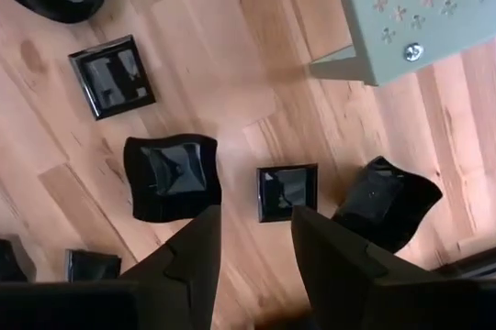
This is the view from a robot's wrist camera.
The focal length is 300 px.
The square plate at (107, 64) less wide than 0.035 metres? No.
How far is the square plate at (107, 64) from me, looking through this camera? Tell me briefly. About 0.272 metres.
